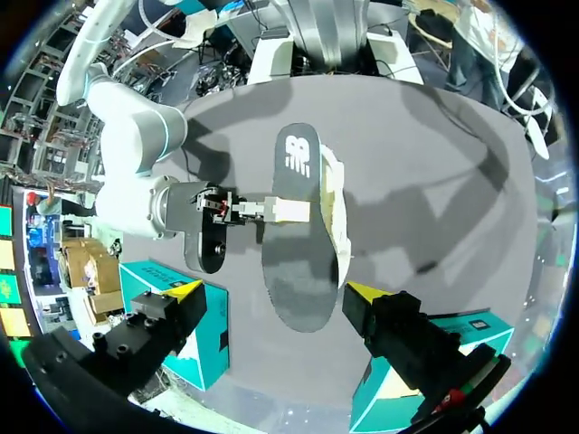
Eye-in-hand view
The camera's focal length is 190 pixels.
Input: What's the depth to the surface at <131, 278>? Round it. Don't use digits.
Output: nineteen inches
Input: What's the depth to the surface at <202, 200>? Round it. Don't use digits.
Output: six inches
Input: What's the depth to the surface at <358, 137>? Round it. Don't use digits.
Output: fifteen inches
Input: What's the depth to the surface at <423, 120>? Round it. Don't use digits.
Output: thirteen inches
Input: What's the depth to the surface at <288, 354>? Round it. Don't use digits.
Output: sixteen inches
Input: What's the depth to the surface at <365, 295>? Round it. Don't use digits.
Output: three inches
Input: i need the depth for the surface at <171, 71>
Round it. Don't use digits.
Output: sixty-nine inches
